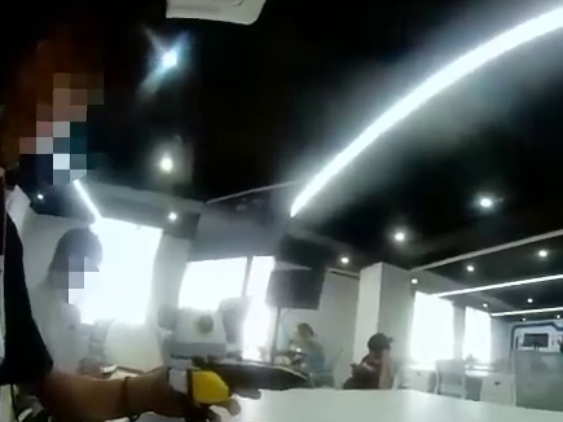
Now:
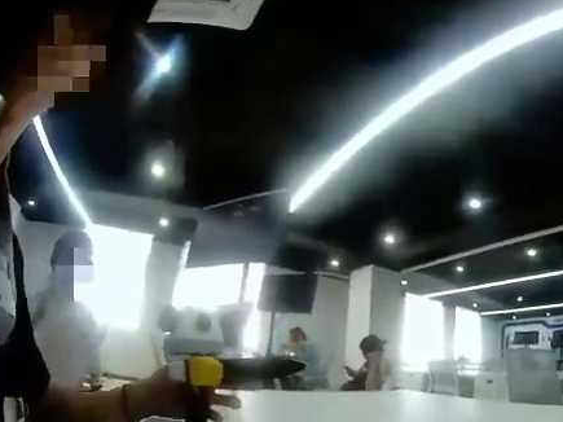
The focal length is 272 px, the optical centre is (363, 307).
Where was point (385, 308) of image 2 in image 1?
[394, 306]
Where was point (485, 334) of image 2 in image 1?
[495, 335]
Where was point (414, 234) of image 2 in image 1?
[424, 233]
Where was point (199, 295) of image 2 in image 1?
[207, 290]
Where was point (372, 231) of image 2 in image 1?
[380, 228]
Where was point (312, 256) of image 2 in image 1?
[320, 252]
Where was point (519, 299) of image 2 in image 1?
[529, 301]
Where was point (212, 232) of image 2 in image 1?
[217, 225]
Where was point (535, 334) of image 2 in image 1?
[544, 337]
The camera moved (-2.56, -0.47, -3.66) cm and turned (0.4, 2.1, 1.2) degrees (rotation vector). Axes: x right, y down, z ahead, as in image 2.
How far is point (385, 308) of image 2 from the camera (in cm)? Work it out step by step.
Match in image 1: (394, 306)
Lens distortion: small
Without the rotation = (394, 306) rotated by (-0.4, -2.1, -1.2) degrees = (384, 307)
Disparity in x = 384 − 385 = -1 px, too small to triangulate
Depth by eye ≈ 502.9 cm
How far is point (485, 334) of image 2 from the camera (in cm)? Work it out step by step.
Match in image 1: (495, 335)
Lens distortion: too large to triangulate
Depth by eye ≈ 604.8 cm
